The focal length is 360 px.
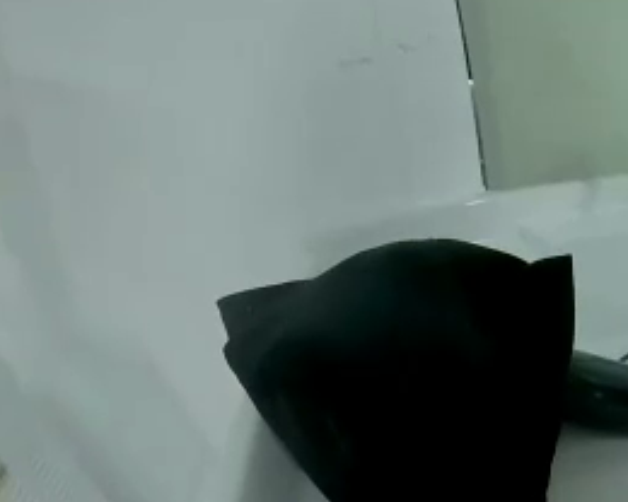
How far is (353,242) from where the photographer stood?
1.545ft

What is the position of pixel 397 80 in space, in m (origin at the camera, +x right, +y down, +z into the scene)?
(0.090, -0.208, 0.432)

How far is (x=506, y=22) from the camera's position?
48.9 centimetres

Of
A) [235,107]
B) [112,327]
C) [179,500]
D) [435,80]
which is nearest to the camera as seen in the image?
[435,80]

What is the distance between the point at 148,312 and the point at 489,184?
0.569 m

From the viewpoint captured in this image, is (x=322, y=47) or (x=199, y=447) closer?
(x=322, y=47)

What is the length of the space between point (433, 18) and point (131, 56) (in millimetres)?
376

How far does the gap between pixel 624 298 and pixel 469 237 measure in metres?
0.205

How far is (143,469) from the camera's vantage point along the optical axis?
2.228ft

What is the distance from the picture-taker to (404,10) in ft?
1.343

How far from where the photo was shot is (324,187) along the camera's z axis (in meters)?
0.479

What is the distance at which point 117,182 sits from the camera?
52.3 centimetres

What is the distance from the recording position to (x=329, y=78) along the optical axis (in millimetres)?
445

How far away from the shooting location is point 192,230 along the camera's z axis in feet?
1.717

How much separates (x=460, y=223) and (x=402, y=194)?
0.269ft

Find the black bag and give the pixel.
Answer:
[404,372]

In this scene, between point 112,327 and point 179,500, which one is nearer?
point 112,327

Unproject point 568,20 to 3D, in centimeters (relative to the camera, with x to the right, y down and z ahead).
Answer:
(36.4, -39.4, 46.7)
